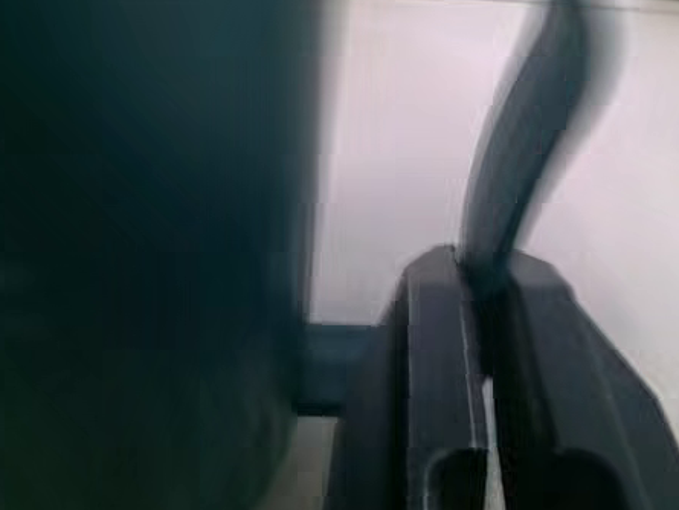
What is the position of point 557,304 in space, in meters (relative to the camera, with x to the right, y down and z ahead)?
(0.025, 0.006, 0.068)

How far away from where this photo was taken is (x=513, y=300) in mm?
70

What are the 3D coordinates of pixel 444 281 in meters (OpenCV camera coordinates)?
(0.013, 0.003, 0.073)

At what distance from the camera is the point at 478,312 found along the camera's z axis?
0.076m

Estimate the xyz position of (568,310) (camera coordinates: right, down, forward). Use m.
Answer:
(0.026, 0.006, 0.068)

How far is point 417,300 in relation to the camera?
71 millimetres

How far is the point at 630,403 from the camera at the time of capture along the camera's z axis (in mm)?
62

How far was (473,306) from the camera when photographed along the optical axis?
0.250ft

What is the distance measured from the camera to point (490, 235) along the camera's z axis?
0.076 metres

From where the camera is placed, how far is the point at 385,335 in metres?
0.071

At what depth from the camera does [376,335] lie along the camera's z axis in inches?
2.82

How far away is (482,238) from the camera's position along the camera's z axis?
0.077 m
